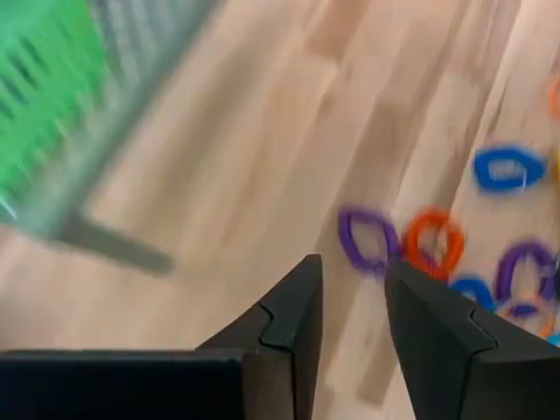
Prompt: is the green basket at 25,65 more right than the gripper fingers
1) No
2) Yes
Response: 1) No

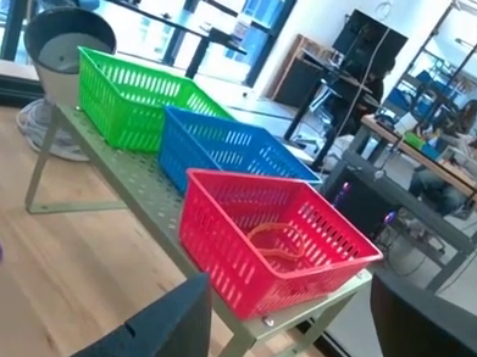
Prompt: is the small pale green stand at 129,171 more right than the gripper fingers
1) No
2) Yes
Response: 1) No

